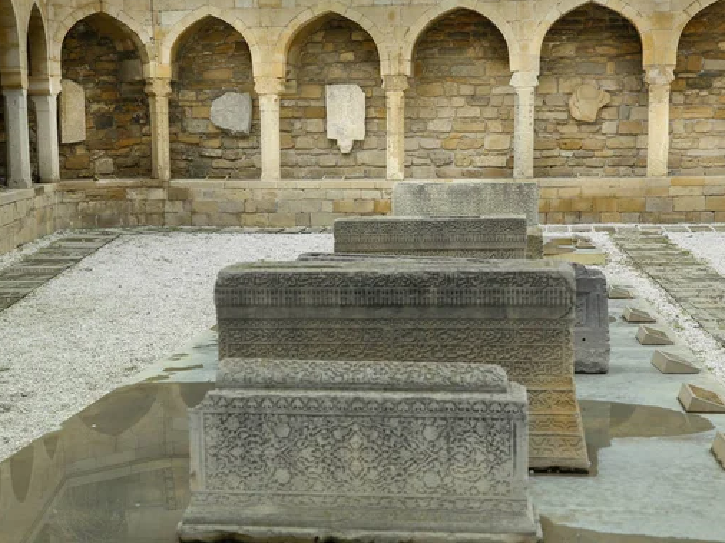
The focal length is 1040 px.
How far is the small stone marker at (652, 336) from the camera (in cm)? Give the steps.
Edge pixels: (636, 339), (671, 339)
Actual size parallel to the image plane ≈ 22.1 cm
Size in the image = 671 - 636 = 35 px
Depth = focal length · actual size / size in the image = 1040 · 22.1 / 35 = 656.7 cm
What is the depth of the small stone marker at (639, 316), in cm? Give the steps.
Edge pixels: (621, 316), (655, 319)
Actual size parallel to the image plane ≈ 23.6 cm
Size in the image = √((655 - 621)² + (319 - 316)²) = 34 px
Depth = focal length · actual size / size in the image = 1040 · 23.6 / 34 = 721.9 cm
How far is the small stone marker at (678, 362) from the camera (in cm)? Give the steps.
Edge pixels: (651, 358), (699, 372)
Actual size parallel to the image plane ≈ 27.4 cm
Size in the image = √((699 - 651)² + (372 - 358)²) = 50 px
Depth = focal length · actual size / size in the image = 1040 · 27.4 / 50 = 569.9 cm
